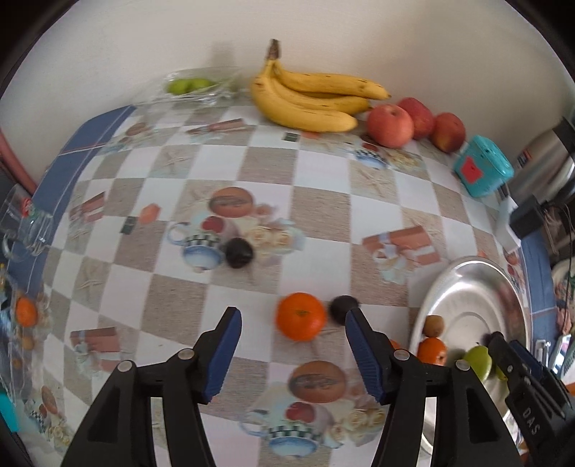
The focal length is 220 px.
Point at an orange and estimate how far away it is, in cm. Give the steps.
Pixel: (300, 318)
Edge pixels: (282, 299), (317, 333)
Apparent span = sqrt((317 - 282)^2 + (333 - 299)^2) = 49 px
Physical span: about 3.8 cm
Distance = focal length * physical span / apparent span = 220 * 3.8 / 49 = 17.1 cm
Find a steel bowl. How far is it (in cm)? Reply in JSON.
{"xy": [478, 302], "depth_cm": 19.9}
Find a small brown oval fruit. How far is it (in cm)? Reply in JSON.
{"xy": [434, 325], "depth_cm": 17.0}
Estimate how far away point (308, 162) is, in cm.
25.5
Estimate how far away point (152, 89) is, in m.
0.279
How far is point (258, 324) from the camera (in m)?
0.185
